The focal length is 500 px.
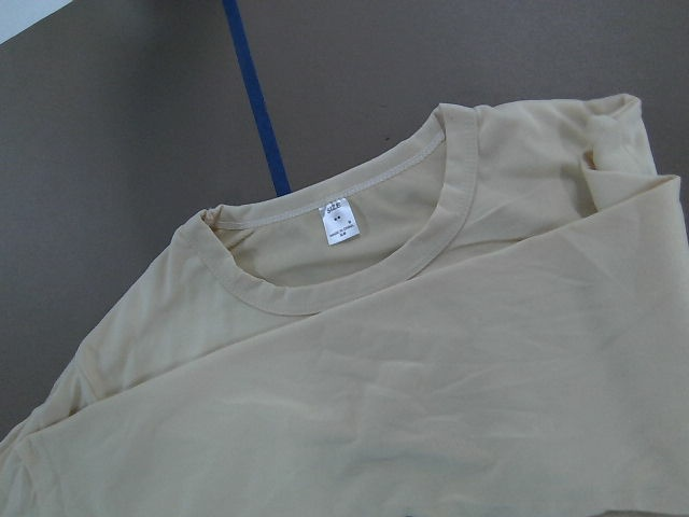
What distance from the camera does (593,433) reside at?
248 mm

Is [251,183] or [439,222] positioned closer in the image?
[439,222]

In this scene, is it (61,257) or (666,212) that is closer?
(666,212)

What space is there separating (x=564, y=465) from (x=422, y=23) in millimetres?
266

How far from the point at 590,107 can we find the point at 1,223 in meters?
0.431

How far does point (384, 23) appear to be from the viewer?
319 millimetres

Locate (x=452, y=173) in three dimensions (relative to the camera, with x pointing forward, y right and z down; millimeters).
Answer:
(288, 62, -48)

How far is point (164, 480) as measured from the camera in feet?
1.040

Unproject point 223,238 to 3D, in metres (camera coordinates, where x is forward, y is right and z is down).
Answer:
(0.331, -0.081, -0.012)

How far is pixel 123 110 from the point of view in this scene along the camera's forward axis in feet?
1.223

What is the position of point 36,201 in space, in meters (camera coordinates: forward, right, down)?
(0.388, -0.242, -0.043)

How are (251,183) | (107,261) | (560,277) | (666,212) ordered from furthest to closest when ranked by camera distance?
(107,261) > (251,183) > (560,277) > (666,212)

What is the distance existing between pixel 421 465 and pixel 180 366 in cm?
16.5

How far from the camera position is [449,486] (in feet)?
0.876

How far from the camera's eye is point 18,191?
39.5 cm

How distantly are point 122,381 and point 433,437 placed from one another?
212 millimetres

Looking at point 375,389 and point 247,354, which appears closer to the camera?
point 375,389

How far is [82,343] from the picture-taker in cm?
34.3

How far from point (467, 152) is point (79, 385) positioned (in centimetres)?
30.0

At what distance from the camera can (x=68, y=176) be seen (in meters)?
0.381

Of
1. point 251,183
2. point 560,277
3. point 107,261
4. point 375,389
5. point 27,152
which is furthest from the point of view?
point 27,152

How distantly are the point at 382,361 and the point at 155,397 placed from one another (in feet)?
0.507

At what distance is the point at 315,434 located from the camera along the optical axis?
0.292 meters
